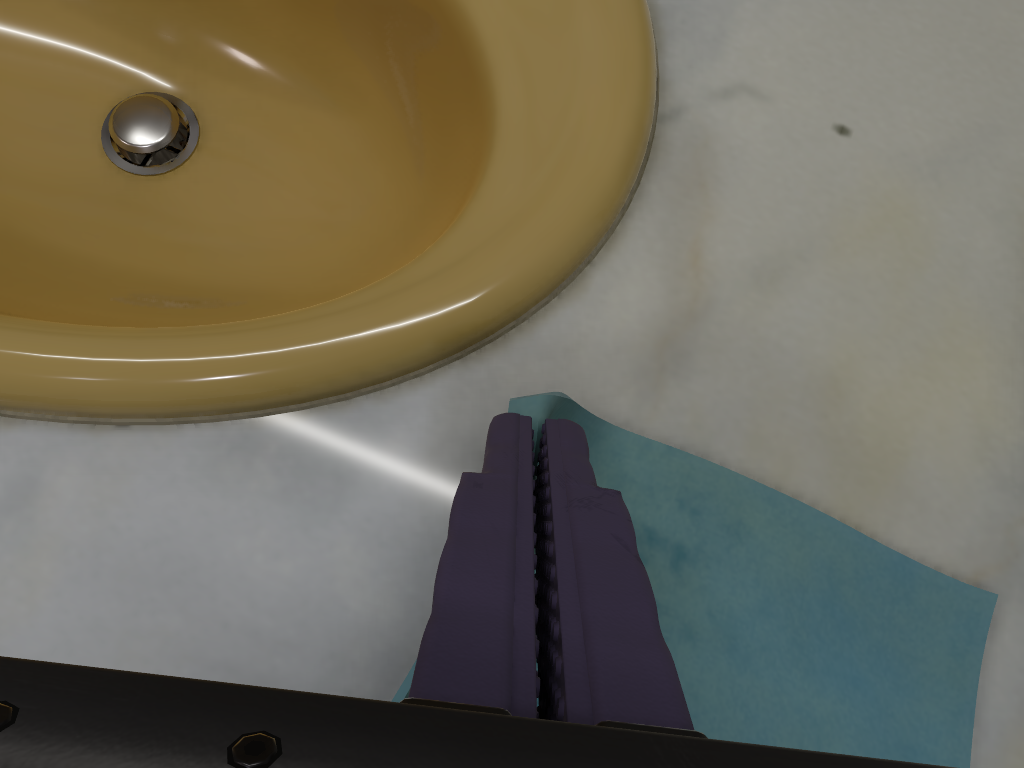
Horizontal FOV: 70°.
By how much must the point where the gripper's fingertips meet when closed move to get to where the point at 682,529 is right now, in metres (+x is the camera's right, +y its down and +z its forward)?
(0.056, 0.032, 0.059)

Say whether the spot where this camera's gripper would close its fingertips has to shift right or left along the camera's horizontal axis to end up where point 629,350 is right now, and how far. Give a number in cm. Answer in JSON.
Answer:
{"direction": "right", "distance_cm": 3.9}

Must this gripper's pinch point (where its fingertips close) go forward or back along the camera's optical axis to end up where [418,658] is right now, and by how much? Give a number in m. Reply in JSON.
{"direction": "back", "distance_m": 0.109}

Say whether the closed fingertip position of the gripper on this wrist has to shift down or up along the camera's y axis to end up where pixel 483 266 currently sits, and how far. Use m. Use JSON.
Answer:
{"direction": "up", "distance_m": 0.063}

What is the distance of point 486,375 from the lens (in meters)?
0.28

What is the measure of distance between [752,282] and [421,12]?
192mm

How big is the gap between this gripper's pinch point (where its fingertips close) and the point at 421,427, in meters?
0.07

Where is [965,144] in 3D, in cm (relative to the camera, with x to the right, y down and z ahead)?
(19.7, -10.4, 32.1)

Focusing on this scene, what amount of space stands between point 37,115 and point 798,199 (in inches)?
16.15

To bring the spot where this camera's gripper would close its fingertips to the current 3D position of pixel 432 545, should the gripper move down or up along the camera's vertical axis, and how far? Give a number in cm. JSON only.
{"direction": "down", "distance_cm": 3.7}

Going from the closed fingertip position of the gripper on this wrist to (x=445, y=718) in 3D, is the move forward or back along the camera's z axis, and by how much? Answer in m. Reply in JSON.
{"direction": "back", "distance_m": 0.134}

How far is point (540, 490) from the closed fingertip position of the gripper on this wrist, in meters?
0.03

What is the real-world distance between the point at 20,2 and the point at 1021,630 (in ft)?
1.90

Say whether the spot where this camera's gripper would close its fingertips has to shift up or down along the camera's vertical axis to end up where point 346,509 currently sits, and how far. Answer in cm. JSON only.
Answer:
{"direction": "down", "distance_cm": 2.4}

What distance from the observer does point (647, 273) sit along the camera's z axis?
0.959 feet

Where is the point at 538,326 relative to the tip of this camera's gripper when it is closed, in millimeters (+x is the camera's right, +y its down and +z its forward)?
(4, -42, 76)

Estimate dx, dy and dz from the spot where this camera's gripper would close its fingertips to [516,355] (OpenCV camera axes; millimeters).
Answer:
(-4, -31, 72)

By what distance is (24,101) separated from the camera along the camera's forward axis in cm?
41.7

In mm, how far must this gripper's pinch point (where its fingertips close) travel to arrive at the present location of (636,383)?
87

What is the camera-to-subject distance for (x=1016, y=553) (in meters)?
0.28
